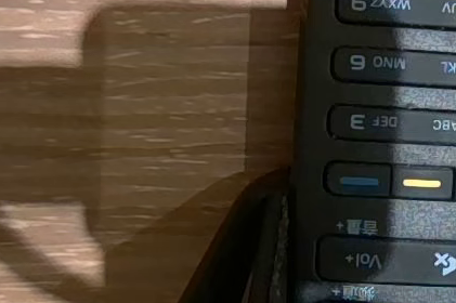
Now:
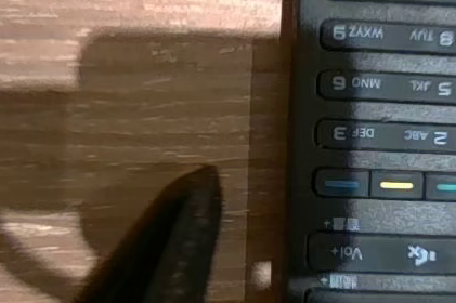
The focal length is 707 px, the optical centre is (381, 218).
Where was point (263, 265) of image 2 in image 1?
hidden
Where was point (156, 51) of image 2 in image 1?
[122, 20]
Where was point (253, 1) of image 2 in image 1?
out of view
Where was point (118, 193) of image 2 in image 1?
[81, 181]
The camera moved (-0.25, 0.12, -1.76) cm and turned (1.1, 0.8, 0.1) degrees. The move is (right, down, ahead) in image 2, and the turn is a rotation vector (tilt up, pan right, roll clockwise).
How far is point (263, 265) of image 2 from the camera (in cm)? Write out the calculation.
In image 1: hidden, so can't triangulate
Depth by eye ≈ 15.4 cm
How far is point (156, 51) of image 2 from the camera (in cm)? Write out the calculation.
In image 1: (122, 20)
Lens distortion: small
With the camera's turn undone = (122, 20) rotated by (-1.1, -0.8, -0.1) degrees = (112, 34)
Parallax in x = 112 - 156 = -44 px
Pixels from centre = 112 - 381 = -269 px
Depth = (focal length × move right - pixels from centre × move ahead) / parallax = (707 × (-0.25) - (-269) × (-1.76)) / (-44) = (-176.75 - 473.44) / (-44) = -650.19 / (-44) = 14.8 cm
